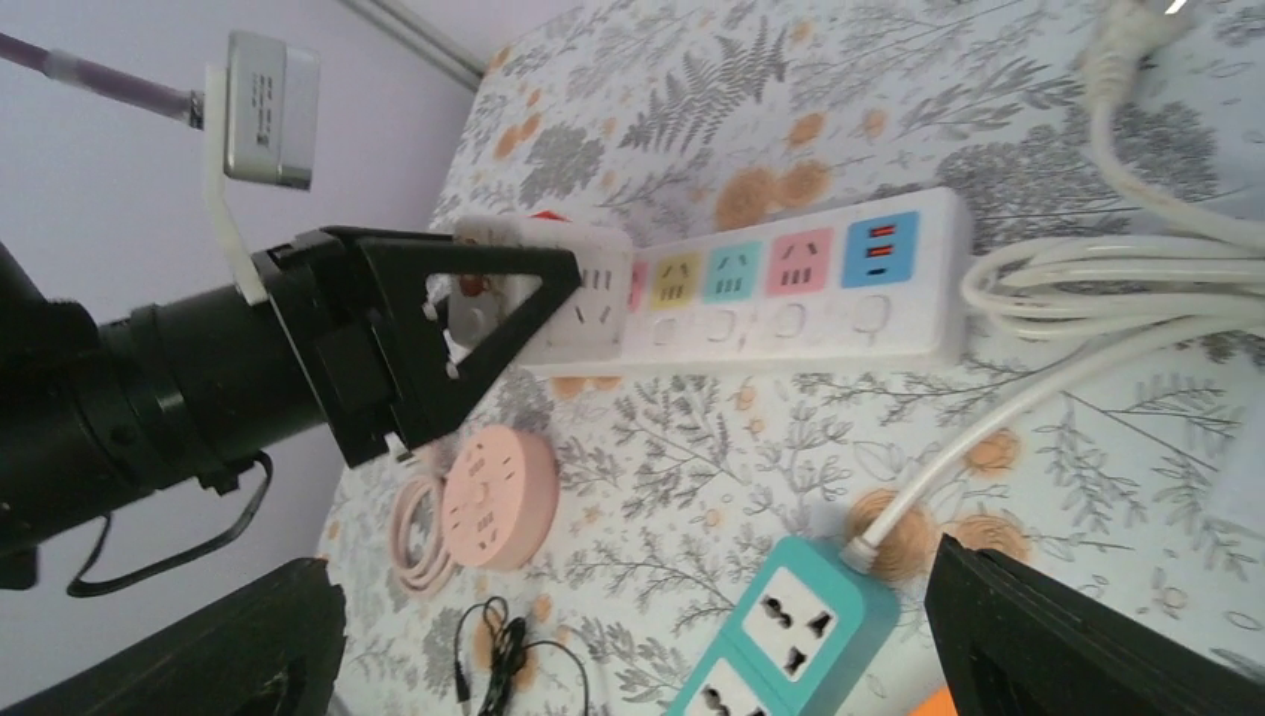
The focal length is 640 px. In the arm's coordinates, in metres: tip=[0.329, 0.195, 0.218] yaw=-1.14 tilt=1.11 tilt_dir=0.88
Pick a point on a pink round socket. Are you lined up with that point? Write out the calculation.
Pink round socket: at (498, 507)
Spot straight below the gripper: (1030, 662)
Gap right in the image ≈ -0.292 m
Gap up in the image ≈ 0.105 m
Image right, in the arm's axes = (cos(yaw), sin(yaw)) = (cos(-1.14), sin(-1.14)) = (0.418, -0.909)
Image up, in the arm's axes = (-sin(yaw), cos(yaw)) = (0.909, 0.418)
Move = gap right × image right + gap up × image up = -0.292 × (0.418, -0.909) + 0.105 × (0.909, 0.418) = (-0.027, 0.309) m
Goal = tip + move = (0.329, 0.195) + (-0.027, 0.309) = (0.302, 0.504) m
Distance to move = √((-0.027)² + 0.309²) = 0.310 m
Lined up (within 0.02 m)? 0.310 ≥ 0.02, so no
